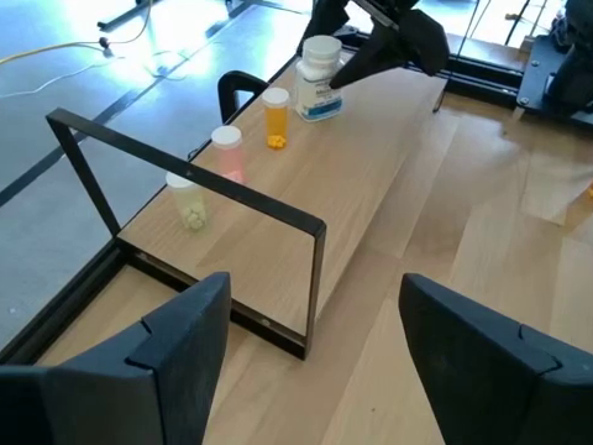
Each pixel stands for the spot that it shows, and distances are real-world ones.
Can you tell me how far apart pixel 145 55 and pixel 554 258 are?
7.322 ft

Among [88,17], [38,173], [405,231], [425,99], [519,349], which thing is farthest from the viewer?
[88,17]

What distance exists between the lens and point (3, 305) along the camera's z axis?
46.64 inches

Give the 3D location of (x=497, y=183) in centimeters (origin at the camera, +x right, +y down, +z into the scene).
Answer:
(23.5, -4.6, 47.9)

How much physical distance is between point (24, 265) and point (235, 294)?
4.219 ft

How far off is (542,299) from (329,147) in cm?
25.7

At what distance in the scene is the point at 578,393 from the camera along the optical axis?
0.170ft

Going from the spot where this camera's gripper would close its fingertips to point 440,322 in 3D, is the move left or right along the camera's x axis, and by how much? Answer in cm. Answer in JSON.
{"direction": "right", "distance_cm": 2.5}

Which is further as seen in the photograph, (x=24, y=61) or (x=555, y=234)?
(x=24, y=61)

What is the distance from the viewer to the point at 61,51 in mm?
2127

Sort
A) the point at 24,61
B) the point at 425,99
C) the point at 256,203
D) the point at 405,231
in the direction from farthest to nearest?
1. the point at 24,61
2. the point at 425,99
3. the point at 405,231
4. the point at 256,203

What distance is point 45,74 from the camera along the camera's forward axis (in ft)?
6.512

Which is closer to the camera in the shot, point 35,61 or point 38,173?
point 38,173

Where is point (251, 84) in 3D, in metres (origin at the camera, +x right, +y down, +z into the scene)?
(-0.061, -0.185, 0.536)

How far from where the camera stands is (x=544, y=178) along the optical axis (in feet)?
1.598

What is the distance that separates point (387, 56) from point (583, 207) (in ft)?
0.922

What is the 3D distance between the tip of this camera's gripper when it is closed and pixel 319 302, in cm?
21.9

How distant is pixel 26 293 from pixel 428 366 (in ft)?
4.741

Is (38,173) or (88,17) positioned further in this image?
(88,17)

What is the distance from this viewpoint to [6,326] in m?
1.141

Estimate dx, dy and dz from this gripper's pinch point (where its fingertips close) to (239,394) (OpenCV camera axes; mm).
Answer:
(-51, 119, 210)

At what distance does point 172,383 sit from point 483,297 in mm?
378

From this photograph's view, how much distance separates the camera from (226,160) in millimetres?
373

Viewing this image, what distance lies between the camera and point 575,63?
1.689 ft

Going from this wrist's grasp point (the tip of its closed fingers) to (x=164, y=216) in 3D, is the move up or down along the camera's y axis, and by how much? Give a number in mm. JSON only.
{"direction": "up", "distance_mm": 25}

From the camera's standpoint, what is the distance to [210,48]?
7.128 ft

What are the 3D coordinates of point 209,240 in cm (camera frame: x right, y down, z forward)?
(-8.0, 1.6, 36.1)
